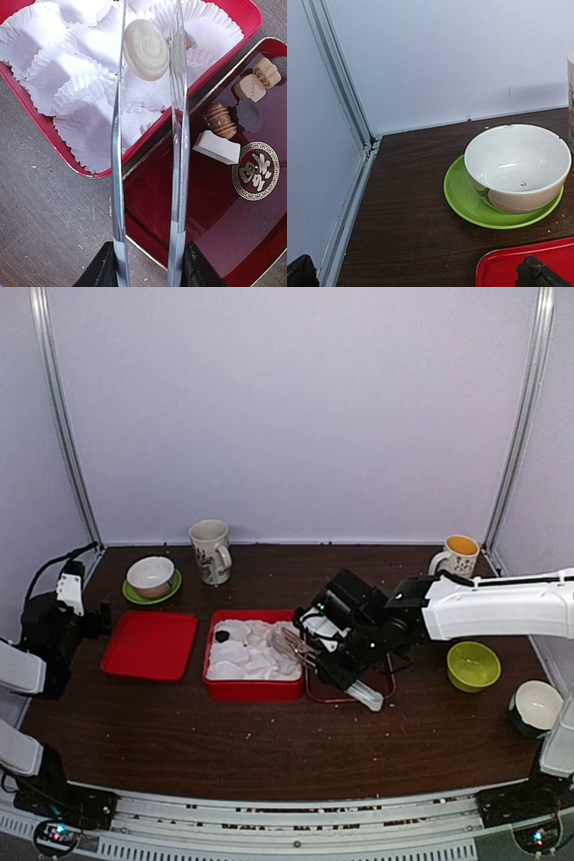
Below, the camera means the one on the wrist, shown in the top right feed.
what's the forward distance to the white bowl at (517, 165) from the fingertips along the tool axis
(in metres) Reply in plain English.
Roughly 0.190 m.

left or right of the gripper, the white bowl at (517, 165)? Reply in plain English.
It's right for the white bowl at (517, 165).

